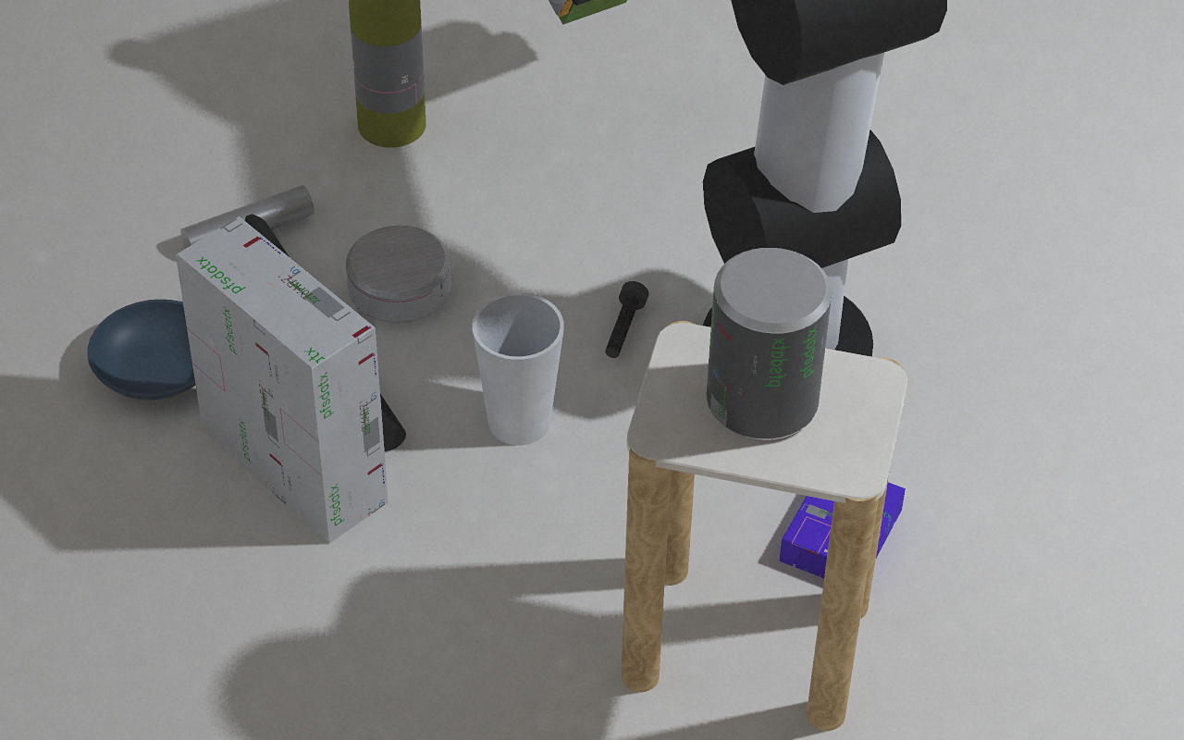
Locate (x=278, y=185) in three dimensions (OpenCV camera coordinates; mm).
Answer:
(-269, -158, 2179)

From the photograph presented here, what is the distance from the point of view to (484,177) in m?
2.189

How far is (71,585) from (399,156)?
51.7 cm

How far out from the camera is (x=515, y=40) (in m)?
2.310

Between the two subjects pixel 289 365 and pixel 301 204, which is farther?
pixel 301 204

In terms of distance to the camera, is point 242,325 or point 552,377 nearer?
point 242,325

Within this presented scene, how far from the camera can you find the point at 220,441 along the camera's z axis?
197.4 cm

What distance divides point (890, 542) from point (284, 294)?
0.495 metres

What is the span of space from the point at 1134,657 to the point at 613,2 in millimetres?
722

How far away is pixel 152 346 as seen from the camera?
6.711ft

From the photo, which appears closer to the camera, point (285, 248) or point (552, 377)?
point (552, 377)

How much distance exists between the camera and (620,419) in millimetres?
2005

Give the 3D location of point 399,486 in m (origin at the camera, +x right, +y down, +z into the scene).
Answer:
(-0.149, 0.089, 1.956)

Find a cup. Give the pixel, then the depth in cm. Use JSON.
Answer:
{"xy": [518, 363], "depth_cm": 190.1}

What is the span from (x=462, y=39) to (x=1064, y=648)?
2.690 feet

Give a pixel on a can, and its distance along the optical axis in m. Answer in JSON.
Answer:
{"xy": [768, 342], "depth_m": 1.577}

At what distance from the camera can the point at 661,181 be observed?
2.188m

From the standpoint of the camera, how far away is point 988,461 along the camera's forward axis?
6.499ft

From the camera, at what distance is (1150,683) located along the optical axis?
1841mm
